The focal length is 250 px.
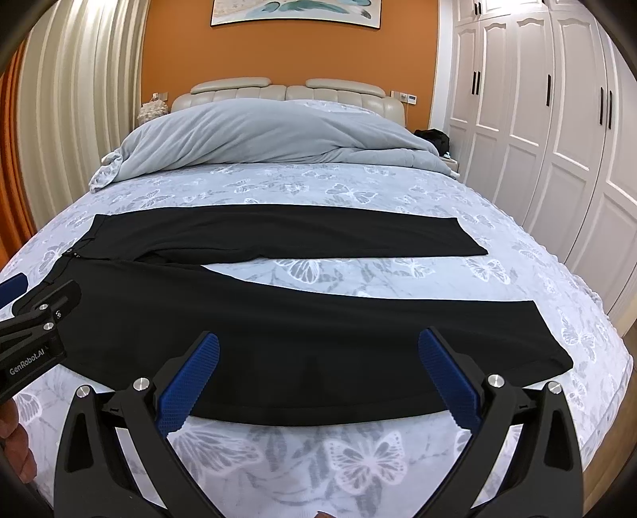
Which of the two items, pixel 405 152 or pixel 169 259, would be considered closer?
pixel 169 259

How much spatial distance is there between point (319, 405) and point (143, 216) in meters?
0.550

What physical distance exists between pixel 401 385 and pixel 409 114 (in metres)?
2.274

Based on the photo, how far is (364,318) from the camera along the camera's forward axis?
28.8cm

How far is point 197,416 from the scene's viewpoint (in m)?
0.174

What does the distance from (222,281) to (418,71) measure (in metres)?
2.340

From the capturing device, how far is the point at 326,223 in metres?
0.484

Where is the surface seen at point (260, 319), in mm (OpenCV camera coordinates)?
(-66, 69, 276)

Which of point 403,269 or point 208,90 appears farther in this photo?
point 208,90

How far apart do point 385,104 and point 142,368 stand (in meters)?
2.030

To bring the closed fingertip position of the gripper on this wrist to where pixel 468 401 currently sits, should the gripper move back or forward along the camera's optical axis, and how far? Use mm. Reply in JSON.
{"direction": "back", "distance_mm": 67}

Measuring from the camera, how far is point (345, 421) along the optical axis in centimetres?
18.7

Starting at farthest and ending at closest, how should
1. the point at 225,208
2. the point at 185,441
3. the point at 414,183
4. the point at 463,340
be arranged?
the point at 414,183 > the point at 225,208 > the point at 463,340 > the point at 185,441

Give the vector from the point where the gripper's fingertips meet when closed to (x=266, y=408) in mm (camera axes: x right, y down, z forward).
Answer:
(-48, 99, 62)

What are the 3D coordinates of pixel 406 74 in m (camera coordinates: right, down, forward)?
(0.775, -1.610, 1.585)

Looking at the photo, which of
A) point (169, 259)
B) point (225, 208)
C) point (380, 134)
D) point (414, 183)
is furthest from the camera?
point (380, 134)

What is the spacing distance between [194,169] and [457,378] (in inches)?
40.79

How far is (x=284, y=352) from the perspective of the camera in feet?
0.804

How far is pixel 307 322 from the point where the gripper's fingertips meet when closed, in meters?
0.154

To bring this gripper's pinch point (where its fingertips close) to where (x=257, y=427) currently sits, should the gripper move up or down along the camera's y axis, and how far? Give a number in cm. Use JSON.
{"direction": "down", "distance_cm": 11.3}

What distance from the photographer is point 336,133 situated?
92.8 cm

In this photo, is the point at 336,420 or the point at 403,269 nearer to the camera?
the point at 336,420

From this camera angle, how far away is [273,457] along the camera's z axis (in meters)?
0.155

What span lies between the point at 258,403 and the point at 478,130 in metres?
2.110

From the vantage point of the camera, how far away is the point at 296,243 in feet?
1.365

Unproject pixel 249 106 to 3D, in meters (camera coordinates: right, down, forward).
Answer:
(-0.266, -0.603, 0.804)

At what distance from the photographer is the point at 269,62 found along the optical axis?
1.472 meters
